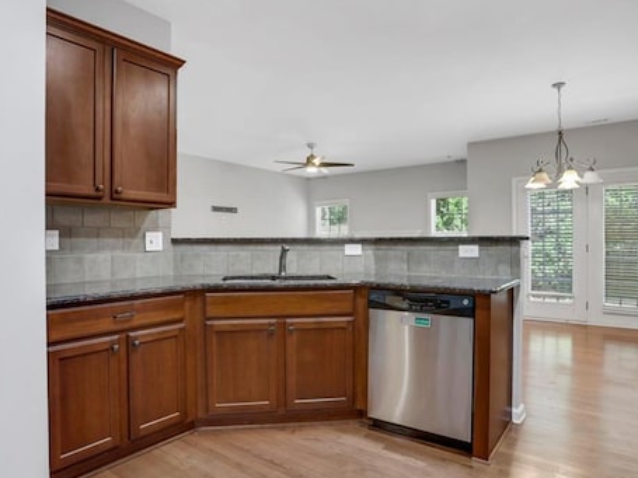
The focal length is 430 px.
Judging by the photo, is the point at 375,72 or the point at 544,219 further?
the point at 544,219

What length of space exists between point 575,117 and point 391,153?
2.95m

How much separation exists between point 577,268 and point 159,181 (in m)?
5.67

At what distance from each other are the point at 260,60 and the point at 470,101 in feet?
8.16

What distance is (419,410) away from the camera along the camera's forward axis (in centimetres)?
246

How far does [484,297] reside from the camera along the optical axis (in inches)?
88.3

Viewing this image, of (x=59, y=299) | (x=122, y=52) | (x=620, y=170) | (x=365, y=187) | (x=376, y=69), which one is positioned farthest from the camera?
(x=365, y=187)

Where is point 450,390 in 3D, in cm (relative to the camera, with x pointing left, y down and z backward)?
(-72, 84, -235)

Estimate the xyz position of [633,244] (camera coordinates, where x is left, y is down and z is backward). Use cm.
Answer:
(-407, 8, -562)

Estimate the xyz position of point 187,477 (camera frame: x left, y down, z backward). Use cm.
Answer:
(65, 117, -206)

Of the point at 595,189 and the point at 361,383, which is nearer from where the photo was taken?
the point at 361,383

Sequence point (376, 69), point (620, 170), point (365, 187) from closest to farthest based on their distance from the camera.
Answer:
point (376, 69) < point (620, 170) < point (365, 187)

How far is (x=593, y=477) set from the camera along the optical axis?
82.8 inches

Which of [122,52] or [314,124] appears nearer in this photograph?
[122,52]

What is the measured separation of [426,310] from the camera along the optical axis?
2418 millimetres

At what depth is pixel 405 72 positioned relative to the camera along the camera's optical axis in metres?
4.05

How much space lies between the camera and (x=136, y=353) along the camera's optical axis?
7.31 ft

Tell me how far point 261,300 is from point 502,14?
8.38 feet

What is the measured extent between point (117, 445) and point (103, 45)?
214 centimetres

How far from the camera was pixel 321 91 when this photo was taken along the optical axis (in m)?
4.62

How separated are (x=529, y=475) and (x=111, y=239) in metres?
2.70

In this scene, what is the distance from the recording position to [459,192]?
8.25 metres

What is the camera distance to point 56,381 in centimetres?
190
